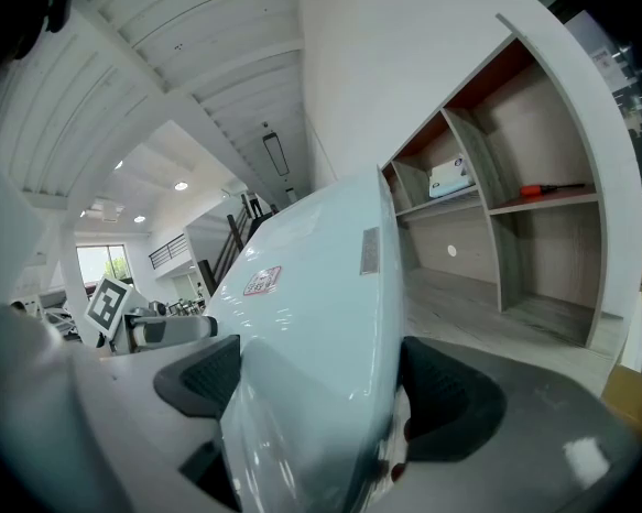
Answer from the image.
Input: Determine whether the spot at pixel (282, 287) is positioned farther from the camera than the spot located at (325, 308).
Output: Yes.
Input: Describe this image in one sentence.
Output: A wide-angle gripper view shows a glossy pale blue object between two black fingers, with a wooden shelf unit on the right and a bright white room with stairs behind.
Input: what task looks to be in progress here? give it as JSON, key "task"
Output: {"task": "gripping or handling a pale blue glossy object near a shelf unit"}
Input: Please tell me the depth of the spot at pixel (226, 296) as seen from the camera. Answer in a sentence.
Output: The camera is 14.1 centimetres from the spot at pixel (226, 296).
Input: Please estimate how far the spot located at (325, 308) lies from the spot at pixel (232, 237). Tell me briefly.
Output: ~509.5 centimetres
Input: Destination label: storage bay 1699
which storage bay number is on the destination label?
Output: The label says storage bay 1699.
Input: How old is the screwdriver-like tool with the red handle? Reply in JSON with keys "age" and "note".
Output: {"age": null, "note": "can't tell its age from the photo"}
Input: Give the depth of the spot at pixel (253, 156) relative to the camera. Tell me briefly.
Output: Maybe 249.4 centimetres.
